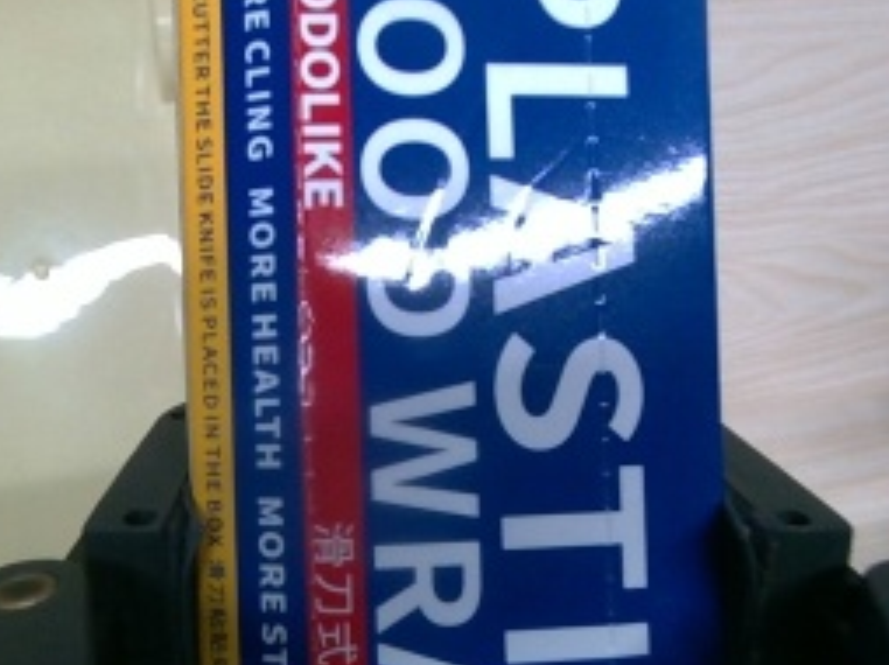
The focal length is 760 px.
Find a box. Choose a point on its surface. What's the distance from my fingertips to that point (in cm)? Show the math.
Where the fingertips would meet: pixel (418, 453), depth ≈ 11.4 cm
Box: pixel (449, 222), depth ≈ 7.8 cm
Forward = object depth - fingertip depth = 7.8 - 11.4 = -3.6 cm
Right of the fingertips ≈ 0.0 cm
Down from the fingertips ≈ -2.6 cm
Distance = sqrt(forward^2 + right^2 + down^2) = sqrt((-3.6)^2 + 0.0^2 + (-2.6)^2) = 4.4 cm
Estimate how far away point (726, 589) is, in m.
0.078
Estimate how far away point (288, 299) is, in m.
0.077
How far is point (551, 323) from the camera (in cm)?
7.8
